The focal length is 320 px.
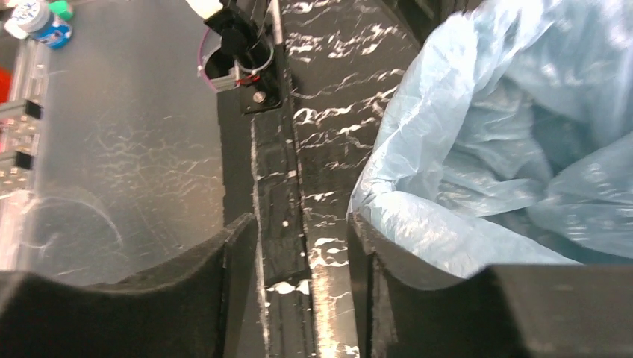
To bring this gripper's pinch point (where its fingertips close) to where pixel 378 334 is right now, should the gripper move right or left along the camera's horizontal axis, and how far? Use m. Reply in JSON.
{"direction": "right", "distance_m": 0.023}

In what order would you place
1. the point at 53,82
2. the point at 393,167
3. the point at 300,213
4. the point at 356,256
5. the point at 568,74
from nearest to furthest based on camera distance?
1. the point at 356,256
2. the point at 393,167
3. the point at 568,74
4. the point at 300,213
5. the point at 53,82

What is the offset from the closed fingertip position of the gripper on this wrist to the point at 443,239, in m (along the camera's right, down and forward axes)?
(0.067, 0.009, 0.003)

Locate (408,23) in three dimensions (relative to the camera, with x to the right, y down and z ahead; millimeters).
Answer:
(70, -122, 247)

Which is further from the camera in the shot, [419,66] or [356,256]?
[419,66]

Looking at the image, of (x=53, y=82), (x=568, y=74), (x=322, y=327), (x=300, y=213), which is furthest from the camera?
(x=53, y=82)

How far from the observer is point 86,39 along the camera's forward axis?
2.193 ft

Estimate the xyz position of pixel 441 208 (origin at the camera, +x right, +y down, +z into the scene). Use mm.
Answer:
(65, 14, 168)

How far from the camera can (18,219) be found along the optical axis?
0.569 meters

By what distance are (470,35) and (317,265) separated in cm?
33.5

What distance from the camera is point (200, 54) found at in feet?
1.939

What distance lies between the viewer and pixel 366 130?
0.481 meters

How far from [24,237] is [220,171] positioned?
37.7cm

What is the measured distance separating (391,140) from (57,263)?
0.608 metres

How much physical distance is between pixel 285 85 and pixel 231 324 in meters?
0.475

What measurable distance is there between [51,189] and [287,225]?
1.480 ft

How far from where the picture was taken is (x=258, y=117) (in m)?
0.527

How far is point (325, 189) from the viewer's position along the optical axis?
46.9 cm

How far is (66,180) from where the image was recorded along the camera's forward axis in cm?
57.4

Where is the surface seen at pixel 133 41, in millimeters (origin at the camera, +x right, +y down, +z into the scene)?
(-365, -281, 639)

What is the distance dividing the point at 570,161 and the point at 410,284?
0.278m

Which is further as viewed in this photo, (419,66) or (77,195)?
(77,195)

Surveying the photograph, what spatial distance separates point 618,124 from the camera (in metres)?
0.213

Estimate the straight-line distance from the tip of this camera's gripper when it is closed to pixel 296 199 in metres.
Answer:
0.325

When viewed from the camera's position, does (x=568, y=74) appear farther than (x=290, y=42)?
No

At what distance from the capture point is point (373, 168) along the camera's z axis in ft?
0.563

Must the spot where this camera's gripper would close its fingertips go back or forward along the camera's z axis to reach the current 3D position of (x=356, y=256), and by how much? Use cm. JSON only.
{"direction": "back", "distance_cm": 3.4}
